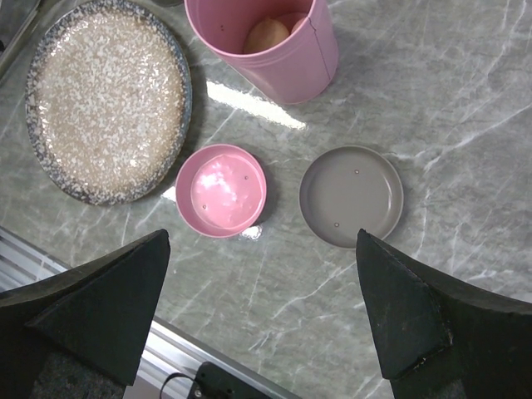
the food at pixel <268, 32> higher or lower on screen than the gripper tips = Higher.
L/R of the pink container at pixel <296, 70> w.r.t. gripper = Right.
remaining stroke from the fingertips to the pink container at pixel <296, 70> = 187 mm.
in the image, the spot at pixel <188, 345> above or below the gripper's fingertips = Below.
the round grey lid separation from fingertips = 247 mm.
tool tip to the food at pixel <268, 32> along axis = 283 mm.
